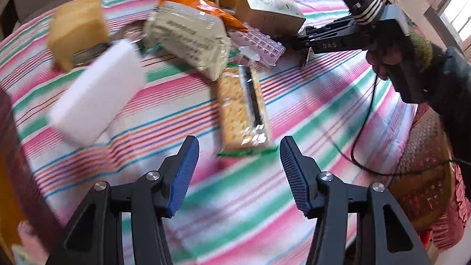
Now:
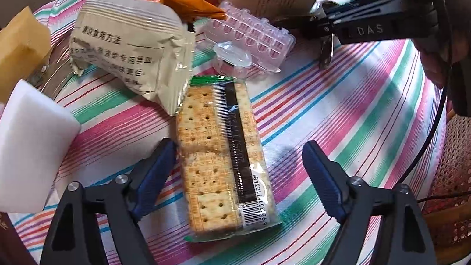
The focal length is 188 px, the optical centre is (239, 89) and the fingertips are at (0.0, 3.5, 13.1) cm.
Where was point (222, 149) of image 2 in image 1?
[244, 100]
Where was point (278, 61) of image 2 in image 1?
[274, 59]
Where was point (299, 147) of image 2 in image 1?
[285, 110]
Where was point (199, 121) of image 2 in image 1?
[231, 84]
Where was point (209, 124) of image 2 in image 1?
[236, 86]
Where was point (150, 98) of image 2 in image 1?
[202, 70]
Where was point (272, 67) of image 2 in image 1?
[271, 62]
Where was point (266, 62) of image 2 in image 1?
[267, 59]
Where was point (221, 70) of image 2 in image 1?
[241, 62]
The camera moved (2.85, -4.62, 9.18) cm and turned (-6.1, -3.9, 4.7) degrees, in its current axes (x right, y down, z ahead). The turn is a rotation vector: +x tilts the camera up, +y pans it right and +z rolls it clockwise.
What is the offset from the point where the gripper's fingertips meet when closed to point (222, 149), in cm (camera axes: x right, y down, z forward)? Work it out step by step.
Match in image 1: (244, 100)
Lens distortion: small
With the camera's turn undone = (244, 100) rotated by (6.1, 3.9, -4.7) degrees = (257, 79)
Disparity in y = 79 − 149 = -70 px
Pixels from centre = 79 − 89 = -10 px
Depth = (focal length × move down − pixels from centre × move ahead) ÷ disparity = (188 × (-4.62) − (-10) × 9.18) ÷ (-70) = (-868.56 − (-91.8)) ÷ (-70) = -776.76 ÷ (-70) = 11.1 cm
Right of the camera = (x − centre x) × depth ÷ focal length = (222 − 239) × 11.1 ÷ 188 = -1.0 cm
Down from the camera = (y − centre y) × depth ÷ focal length = (149 − 89) × 11.1 ÷ 188 = 3.5 cm
Offset = (right, down, depth) − fingertips = (-1.0, 3.5, 11.1) − (0.0, 3.5, 13.1) = (-1.0, 0.0, -2.0) cm
Between the fingers? yes
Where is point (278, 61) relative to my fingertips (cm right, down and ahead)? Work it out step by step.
Match in image 1: (274, 59)
Lens distortion: small
With the camera's turn undone = (274, 59) rotated by (6.1, 3.9, -4.7) degrees = (285, 34)
Disparity in y = 34 − 61 = -27 px
Pixels from centre = 34 − 89 = -55 px
Depth = (focal length × move down − pixels from centre × move ahead) ÷ disparity = (188 × (-4.62) − (-55) × 9.18) ÷ (-27) = (-868.56 − (-504.9)) ÷ (-27) = -363.66 ÷ (-27) = 13.5 cm
Right of the camera = (x − centre x) × depth ÷ focal length = (278 − 239) × 13.5 ÷ 188 = 2.8 cm
Down from the camera = (y − centre y) × depth ÷ focal length = (61 − 89) × 13.5 ÷ 188 = -2.0 cm
Offset = (right, down, depth) − fingertips = (2.8, -2.0, 13.5) − (0.0, 3.5, 13.1) = (2.8, -5.5, 0.4) cm
Between the fingers? no
